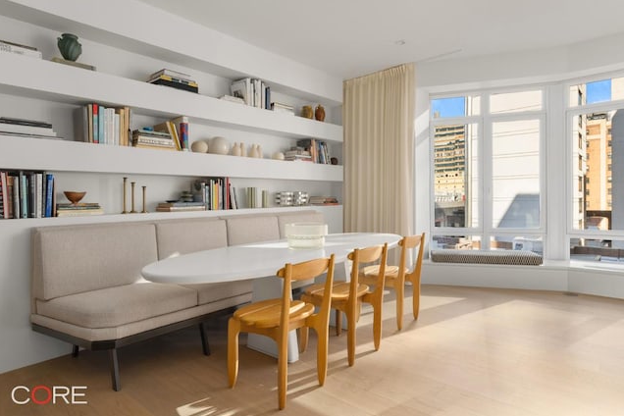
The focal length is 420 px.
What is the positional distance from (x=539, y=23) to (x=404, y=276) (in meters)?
2.80

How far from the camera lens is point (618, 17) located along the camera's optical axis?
3.87 metres

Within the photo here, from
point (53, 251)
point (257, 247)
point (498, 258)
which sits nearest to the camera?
point (53, 251)

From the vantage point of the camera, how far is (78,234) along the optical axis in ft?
9.08

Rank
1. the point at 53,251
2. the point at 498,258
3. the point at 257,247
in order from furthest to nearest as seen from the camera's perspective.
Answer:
the point at 498,258
the point at 257,247
the point at 53,251

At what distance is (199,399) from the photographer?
7.35ft

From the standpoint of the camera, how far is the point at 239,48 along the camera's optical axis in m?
4.20

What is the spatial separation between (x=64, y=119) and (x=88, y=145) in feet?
1.13

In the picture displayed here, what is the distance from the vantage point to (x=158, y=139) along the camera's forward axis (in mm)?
3500

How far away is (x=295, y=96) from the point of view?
5.22 metres

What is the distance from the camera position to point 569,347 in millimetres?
2970

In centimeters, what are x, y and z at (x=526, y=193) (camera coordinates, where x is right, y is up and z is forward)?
(266, 18, 519)

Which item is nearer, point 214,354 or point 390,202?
point 214,354

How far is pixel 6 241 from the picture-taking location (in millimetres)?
2622

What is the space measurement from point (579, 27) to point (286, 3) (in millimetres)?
2924

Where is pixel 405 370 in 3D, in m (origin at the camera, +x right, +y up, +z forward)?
(0.58, -1.01, 2.60)

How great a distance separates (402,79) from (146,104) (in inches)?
121

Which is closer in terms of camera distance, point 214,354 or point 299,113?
point 214,354

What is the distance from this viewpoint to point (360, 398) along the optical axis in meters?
2.23

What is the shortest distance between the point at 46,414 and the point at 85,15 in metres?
2.58

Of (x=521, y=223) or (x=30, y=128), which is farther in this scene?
(x=521, y=223)

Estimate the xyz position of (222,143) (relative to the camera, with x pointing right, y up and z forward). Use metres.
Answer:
(-0.88, 0.63, 4.07)

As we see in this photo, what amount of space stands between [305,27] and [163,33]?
131 centimetres
